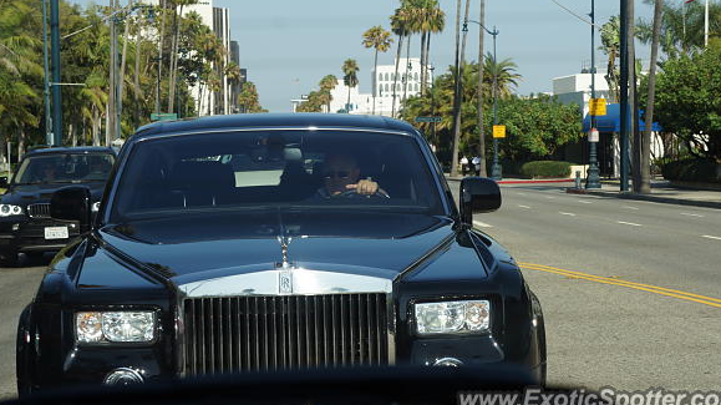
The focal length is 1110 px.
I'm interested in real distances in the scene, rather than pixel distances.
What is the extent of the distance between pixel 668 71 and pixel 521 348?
44309mm

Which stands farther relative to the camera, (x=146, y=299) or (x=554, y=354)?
(x=554, y=354)

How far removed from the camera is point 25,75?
70915mm

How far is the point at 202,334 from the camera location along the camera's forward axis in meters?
3.99

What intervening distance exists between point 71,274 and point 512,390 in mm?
2532

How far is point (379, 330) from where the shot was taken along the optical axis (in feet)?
13.2

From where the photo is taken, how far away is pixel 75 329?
13.4 ft

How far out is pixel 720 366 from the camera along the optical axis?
25.2 feet

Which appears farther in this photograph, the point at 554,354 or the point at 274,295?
the point at 554,354

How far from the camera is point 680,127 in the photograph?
46215 millimetres

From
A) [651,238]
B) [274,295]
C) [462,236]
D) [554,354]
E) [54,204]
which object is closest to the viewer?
[274,295]

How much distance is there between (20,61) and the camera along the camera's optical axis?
212ft

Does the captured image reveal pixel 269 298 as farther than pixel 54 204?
No

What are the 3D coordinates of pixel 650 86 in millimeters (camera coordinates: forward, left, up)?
(42754, -11194, 4468)

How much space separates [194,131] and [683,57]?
43.5 m

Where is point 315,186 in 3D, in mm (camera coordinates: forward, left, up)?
(5747, 233, 84)

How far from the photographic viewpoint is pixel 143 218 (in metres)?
5.43

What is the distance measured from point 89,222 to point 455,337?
10.7 ft

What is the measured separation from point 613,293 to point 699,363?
14.3 ft

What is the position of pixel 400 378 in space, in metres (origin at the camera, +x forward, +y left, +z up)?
(2.30, -0.08, -0.36)

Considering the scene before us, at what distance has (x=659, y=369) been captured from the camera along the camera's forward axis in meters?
7.58

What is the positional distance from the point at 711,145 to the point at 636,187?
549 cm

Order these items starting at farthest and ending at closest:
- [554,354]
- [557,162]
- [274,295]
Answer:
[557,162] → [554,354] → [274,295]
